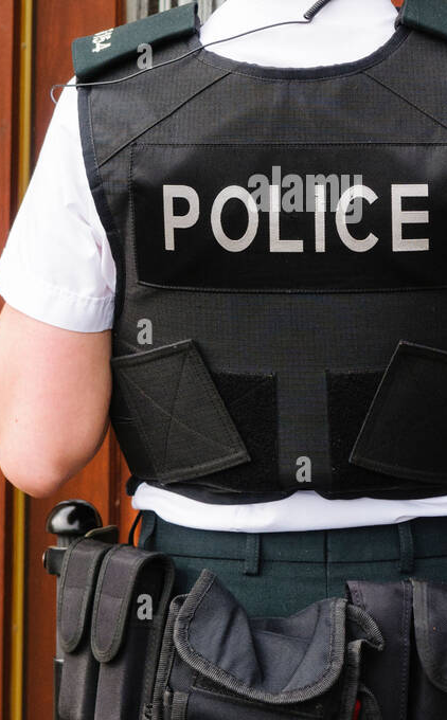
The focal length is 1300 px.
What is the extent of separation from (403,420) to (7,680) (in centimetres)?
124

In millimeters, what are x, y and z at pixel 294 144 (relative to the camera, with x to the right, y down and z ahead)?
(69, -210, 1253)

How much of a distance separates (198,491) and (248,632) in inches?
6.2

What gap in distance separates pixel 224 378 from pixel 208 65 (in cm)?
32

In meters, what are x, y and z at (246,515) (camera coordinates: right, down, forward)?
(0.02, 0.16, 1.34)

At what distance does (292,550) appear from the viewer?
1331 millimetres

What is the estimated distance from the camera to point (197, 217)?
49.8 inches

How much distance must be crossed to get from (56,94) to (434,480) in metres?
1.16

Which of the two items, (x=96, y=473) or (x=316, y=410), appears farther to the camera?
(x=96, y=473)

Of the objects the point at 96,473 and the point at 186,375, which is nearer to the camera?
the point at 186,375

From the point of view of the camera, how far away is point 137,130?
4.16 ft

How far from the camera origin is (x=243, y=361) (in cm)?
131

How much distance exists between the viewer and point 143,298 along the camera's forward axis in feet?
4.29

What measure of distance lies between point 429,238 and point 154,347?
30 centimetres

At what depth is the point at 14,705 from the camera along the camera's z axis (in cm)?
231

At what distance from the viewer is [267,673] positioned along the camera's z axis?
1.27 m

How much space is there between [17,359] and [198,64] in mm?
348

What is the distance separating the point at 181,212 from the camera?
4.15ft

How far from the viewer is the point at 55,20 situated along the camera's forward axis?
87.9 inches

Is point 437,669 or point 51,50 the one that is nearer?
point 437,669

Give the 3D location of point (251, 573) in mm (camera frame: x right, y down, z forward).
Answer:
(29, 213, 1326)
